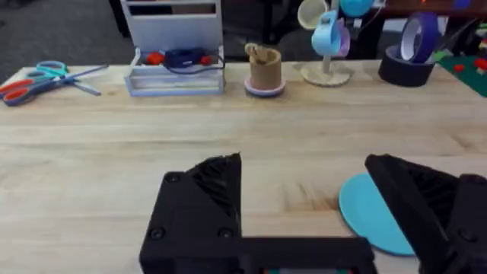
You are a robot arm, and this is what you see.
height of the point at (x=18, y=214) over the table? 0 millimeters
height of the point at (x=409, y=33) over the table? 77 millimeters
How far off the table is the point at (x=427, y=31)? 106 millimeters
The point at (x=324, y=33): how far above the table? 106 millimeters
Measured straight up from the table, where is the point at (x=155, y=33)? 83 millimeters
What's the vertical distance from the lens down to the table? 293 millimeters
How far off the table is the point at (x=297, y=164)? 0 millimeters
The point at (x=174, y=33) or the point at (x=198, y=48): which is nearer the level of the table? the point at (x=198, y=48)
